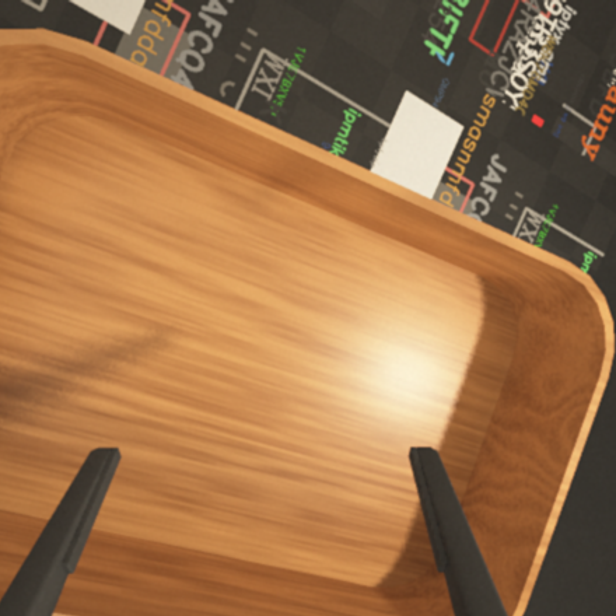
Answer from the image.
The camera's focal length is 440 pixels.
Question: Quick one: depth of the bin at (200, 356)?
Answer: 216 millimetres

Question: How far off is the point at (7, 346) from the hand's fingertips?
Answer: 141 millimetres

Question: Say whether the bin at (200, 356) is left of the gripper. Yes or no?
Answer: Yes

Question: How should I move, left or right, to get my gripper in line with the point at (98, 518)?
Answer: Left

